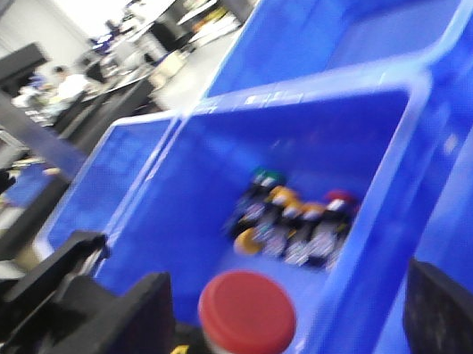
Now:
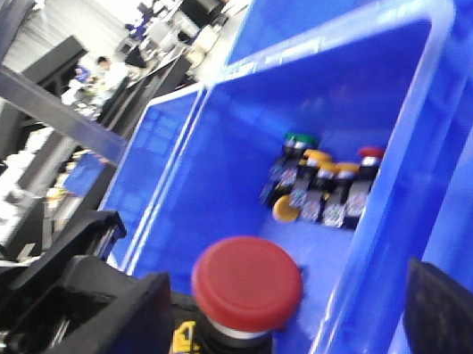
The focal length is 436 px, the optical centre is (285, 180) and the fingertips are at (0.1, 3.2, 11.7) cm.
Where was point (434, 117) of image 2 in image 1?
[406, 175]
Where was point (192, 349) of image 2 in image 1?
out of view
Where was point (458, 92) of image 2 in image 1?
[428, 156]
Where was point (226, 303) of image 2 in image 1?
[229, 327]
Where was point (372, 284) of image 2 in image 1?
[344, 322]
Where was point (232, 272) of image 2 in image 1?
[234, 299]
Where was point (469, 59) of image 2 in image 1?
[439, 129]
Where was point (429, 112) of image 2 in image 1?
[403, 171]
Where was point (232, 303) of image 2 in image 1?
[234, 327]
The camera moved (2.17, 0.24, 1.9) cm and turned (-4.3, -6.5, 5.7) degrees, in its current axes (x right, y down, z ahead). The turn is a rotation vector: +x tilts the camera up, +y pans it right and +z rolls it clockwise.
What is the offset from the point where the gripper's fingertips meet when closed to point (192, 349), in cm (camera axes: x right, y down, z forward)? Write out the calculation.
In image 1: out of view, so can't triangulate
Depth by eye ≈ 16.0 cm
Right of the camera = (x − centre x) × depth ÷ focal length = (192 − 285) × 16.0 ÷ 436 = -3.4 cm
Down from the camera = (y − centre y) × depth ÷ focal length = (349 − 180) × 16.0 ÷ 436 = 6.2 cm
From the fingertips = (right, down, depth) − fingertips = (-3.4, 6.2, 16.0) − (0.1, 3.2, 11.7) = (-3.5, 3.0, 4.3) cm
Would the fingertips close on that exact spot? no
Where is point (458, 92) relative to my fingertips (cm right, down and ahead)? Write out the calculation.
In image 1: (428, 156)
Lens distortion: small
With the camera's turn undone = (428, 156) rotated by (4.3, 6.5, -5.7) degrees = (482, 104)
Disparity in x = 482 − 458 = 24 px
Pixels from centre = 482 − 285 = 197 px
Depth = (focal length × move right − pixels from centre × move ahead) ÷ disparity = (436 × 2.17 − 197 × 1.9) ÷ 24 = (946.12 − 374.3) ÷ 24 = 571.82 ÷ 24 = 23.8 cm
Right of the camera = (x − centre x) × depth ÷ focal length = (458 − 285) × 23.8 ÷ 436 = 9.4 cm
Down from the camera = (y − centre y) × depth ÷ focal length = (92 − 180) × 23.8 ÷ 436 = -4.8 cm
From the fingertips = (right, down, depth) − fingertips = (9.4, -4.8, 23.8) − (0.1, 3.2, 11.7) = (9.3, -8.0, 12.1) cm
Would the fingertips close on that exact spot? no
